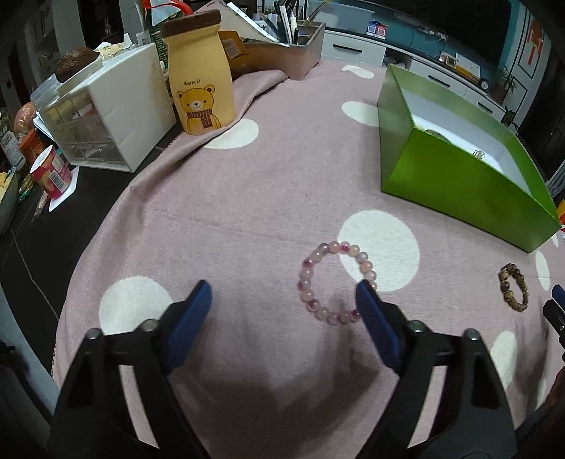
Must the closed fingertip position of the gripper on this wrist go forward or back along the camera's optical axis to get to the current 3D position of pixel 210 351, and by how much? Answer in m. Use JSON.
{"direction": "back", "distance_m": 0.018}

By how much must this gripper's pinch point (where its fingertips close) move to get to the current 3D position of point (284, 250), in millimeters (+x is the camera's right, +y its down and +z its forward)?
(2, -16, 20)

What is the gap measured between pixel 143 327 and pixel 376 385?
0.447ft

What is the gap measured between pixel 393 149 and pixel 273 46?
0.819ft

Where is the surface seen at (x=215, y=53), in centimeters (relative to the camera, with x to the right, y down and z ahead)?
(-6.6, -16.9, 15.8)

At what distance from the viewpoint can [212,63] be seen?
16.2 centimetres

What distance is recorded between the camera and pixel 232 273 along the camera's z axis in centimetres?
14.0

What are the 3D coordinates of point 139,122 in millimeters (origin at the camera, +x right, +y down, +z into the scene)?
(-153, -108, 176)

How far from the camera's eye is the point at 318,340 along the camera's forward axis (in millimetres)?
119

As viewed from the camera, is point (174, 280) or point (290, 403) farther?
point (174, 280)

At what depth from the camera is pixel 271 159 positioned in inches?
7.79

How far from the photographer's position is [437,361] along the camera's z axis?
0.053 metres

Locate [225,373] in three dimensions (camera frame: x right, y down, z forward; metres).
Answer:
(-0.035, 0.090, 0.105)

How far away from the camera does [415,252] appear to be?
15.1 cm

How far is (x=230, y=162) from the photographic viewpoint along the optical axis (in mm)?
194

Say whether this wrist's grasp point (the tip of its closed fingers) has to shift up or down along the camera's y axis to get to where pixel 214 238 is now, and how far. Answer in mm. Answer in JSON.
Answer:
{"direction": "up", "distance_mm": 24}

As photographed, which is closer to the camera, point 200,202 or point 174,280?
point 174,280

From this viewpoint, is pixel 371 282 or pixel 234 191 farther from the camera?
pixel 234 191

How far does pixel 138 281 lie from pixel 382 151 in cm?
25.4

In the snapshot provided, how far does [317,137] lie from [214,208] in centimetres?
13.3

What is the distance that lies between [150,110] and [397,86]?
26.5cm

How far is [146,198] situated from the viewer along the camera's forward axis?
0.538ft

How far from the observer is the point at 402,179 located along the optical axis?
16.1 centimetres

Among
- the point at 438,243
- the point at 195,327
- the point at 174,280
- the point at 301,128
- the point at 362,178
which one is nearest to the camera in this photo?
the point at 195,327

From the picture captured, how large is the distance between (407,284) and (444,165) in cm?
9.7

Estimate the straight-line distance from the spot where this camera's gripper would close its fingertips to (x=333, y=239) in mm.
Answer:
51

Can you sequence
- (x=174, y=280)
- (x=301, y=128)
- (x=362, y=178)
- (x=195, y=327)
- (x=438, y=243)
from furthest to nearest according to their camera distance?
(x=301, y=128) → (x=362, y=178) → (x=438, y=243) → (x=174, y=280) → (x=195, y=327)
